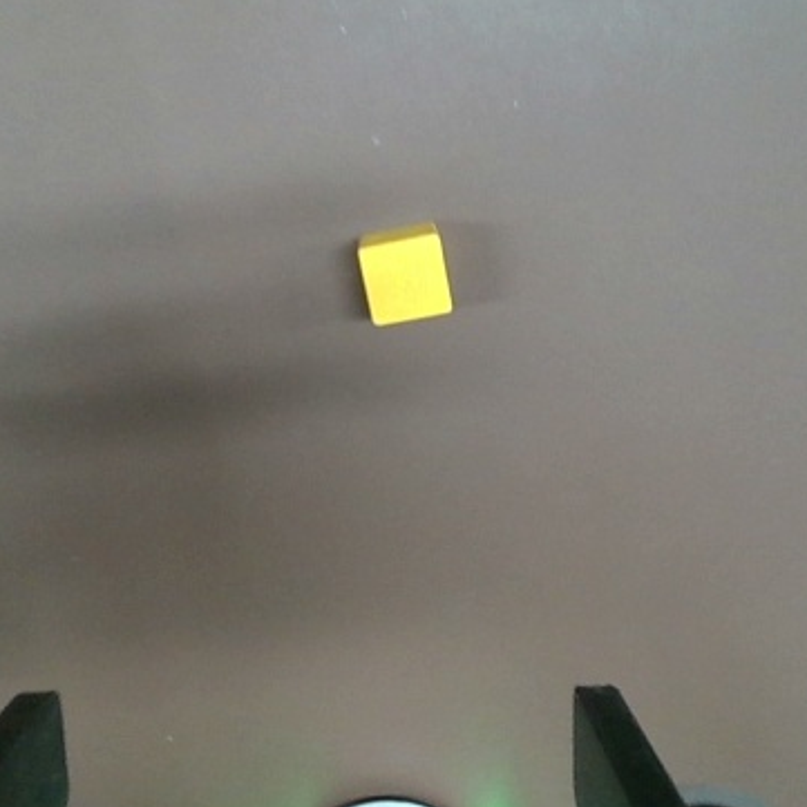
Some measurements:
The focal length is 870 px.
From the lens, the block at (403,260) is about 53.1 cm away.
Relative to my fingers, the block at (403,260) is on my right.
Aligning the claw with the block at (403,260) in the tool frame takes 3.1 cm right and 9.5 cm up.
